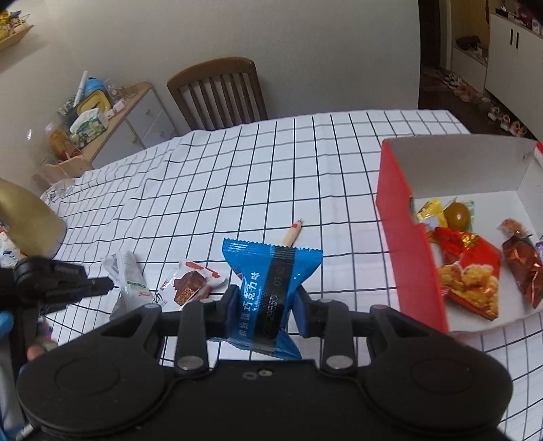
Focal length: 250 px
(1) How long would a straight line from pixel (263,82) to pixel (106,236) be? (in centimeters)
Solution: 91.5 centimeters
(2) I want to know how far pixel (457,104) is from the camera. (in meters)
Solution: 1.500 meters
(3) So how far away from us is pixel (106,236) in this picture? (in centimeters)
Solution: 41.4 centimeters
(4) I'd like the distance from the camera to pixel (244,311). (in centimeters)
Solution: 11.7 centimeters
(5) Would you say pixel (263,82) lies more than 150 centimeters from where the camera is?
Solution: No
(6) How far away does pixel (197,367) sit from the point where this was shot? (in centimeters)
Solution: 5.4 centimeters
